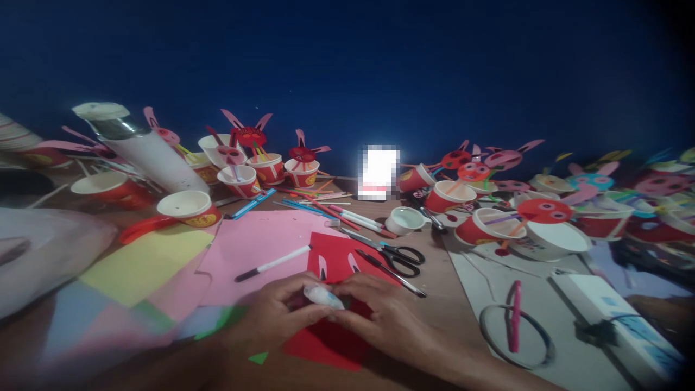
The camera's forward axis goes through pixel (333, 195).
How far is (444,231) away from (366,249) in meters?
0.18

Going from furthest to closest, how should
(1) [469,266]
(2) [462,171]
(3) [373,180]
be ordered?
1. (3) [373,180]
2. (2) [462,171]
3. (1) [469,266]

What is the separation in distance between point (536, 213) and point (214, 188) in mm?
630

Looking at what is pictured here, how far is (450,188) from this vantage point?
0.37 metres

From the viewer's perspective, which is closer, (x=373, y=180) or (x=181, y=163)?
(x=181, y=163)

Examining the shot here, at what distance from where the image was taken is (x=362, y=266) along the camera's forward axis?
30.0 centimetres

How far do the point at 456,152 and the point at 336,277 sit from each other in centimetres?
39.3

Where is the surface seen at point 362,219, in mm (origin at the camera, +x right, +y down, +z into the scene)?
(63, 70, 369)

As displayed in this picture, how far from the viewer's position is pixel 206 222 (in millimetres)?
319

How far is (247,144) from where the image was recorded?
0.37m

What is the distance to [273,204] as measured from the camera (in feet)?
1.31

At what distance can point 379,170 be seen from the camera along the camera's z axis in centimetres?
45.0

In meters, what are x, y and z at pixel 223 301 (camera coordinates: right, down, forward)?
(-0.161, 0.206, 0.248)

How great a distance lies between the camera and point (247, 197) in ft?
1.30

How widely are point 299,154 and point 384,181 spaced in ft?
0.76

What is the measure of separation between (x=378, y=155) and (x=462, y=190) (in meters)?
0.22

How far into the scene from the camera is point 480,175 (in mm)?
347

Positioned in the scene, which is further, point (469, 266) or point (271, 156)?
point (271, 156)

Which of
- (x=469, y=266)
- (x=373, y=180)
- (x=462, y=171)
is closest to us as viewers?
(x=469, y=266)

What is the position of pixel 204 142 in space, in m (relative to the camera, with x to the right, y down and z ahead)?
(-0.262, -0.142, 0.345)

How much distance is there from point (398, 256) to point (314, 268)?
155 mm

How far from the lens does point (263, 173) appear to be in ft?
1.34

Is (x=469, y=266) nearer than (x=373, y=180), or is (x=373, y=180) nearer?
(x=469, y=266)
